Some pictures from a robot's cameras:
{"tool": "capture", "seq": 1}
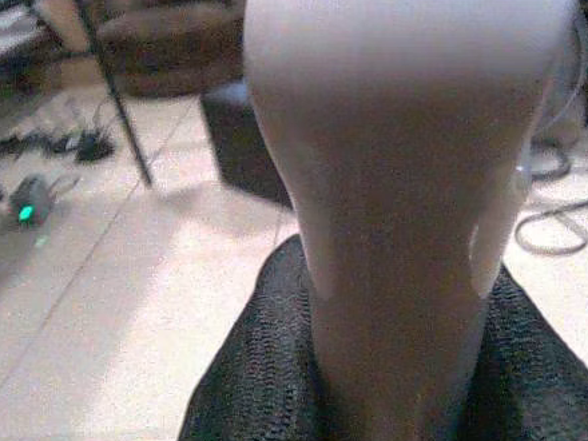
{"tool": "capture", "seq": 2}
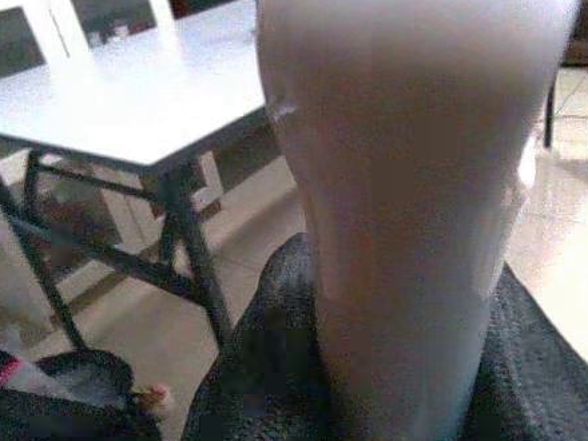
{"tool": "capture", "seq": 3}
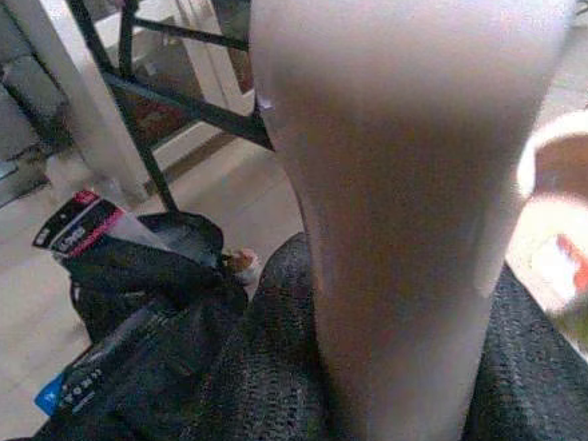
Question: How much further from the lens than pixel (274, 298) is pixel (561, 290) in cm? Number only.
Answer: 50.0

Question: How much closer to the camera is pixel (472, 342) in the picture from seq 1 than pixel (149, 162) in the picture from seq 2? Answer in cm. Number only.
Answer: 48.9

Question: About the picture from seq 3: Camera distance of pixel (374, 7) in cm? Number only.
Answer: 5.7

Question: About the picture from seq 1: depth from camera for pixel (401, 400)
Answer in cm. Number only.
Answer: 5.8

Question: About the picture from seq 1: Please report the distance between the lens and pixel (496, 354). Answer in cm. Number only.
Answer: 6.5

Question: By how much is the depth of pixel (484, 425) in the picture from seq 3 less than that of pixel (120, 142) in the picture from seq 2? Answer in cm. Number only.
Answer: 55.1

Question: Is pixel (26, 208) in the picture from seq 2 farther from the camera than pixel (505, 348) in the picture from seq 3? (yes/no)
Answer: Yes

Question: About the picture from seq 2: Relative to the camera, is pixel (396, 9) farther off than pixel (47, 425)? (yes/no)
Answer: No

